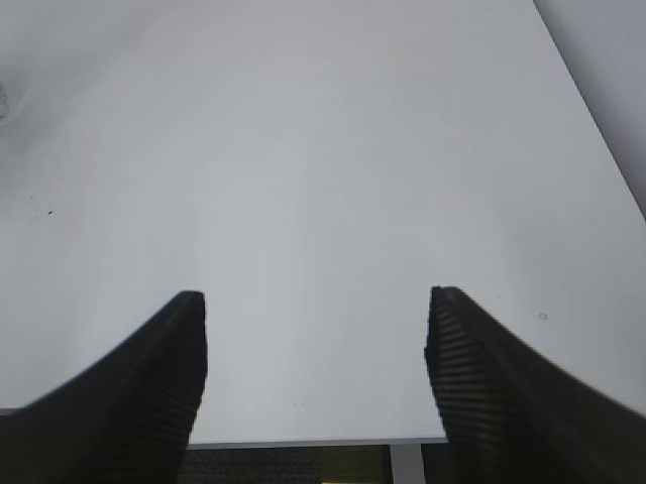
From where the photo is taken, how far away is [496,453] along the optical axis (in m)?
0.083

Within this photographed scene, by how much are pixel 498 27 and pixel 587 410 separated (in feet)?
1.989

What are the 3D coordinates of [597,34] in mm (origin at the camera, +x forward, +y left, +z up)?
(530, -288, 201)

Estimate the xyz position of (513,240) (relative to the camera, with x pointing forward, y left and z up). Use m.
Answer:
(0.413, -0.156, -0.014)

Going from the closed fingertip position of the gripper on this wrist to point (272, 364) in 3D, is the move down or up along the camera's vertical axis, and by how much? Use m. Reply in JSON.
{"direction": "down", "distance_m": 0.073}

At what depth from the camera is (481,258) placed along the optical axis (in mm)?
401

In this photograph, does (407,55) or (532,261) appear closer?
(532,261)

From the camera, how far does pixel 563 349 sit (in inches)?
14.10

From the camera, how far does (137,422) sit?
7.8 centimetres

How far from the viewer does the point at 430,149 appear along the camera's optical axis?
473 mm

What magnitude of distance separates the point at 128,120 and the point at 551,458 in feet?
1.628

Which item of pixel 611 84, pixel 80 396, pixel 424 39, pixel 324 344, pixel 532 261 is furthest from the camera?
pixel 424 39

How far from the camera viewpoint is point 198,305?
4.32 inches

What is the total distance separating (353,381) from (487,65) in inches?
15.23

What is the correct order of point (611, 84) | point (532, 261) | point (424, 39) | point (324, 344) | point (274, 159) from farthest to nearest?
point (424, 39), point (611, 84), point (274, 159), point (532, 261), point (324, 344)

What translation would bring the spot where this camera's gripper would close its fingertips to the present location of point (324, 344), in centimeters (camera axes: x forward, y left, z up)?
(23.5, -0.1, -6.1)

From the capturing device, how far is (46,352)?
1.145 feet

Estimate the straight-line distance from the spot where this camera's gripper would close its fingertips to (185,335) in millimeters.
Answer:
34

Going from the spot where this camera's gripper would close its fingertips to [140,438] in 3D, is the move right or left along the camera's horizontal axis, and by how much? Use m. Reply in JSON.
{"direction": "left", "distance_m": 0.028}

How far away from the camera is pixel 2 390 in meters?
0.333

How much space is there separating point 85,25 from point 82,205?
0.887 feet

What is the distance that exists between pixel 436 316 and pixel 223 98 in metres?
0.443

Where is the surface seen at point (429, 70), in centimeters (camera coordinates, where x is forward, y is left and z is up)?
(54.4, -11.4, 16.8)

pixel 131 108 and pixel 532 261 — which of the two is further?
pixel 131 108

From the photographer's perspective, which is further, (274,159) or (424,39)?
(424,39)

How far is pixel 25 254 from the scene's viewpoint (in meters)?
0.396

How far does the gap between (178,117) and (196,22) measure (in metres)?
0.161
